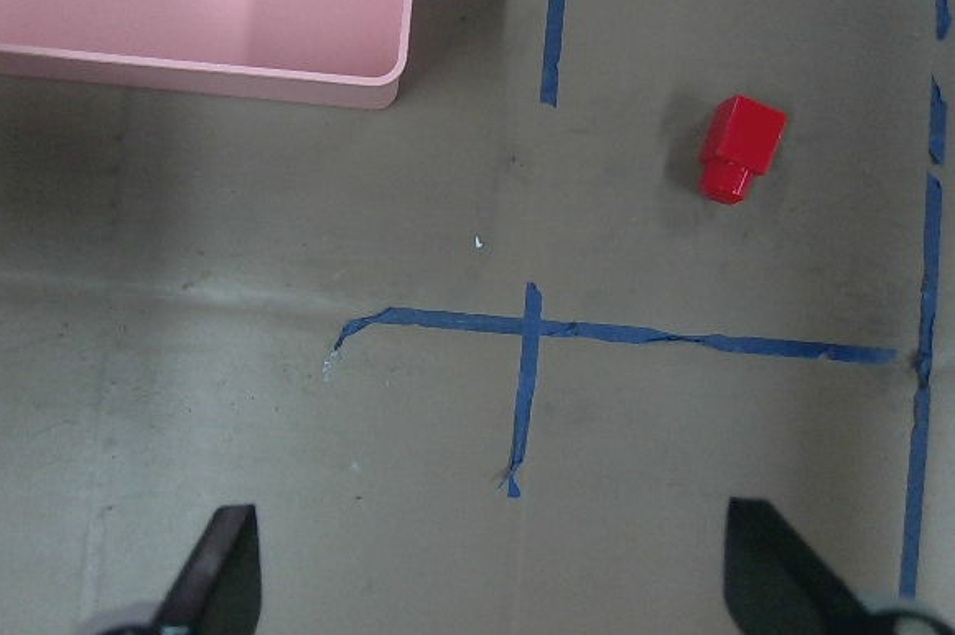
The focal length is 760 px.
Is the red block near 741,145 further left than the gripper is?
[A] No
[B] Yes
[A]
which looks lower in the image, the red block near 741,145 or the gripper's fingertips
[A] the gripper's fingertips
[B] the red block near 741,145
[A]
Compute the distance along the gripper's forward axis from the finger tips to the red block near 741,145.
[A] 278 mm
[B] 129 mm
[A]
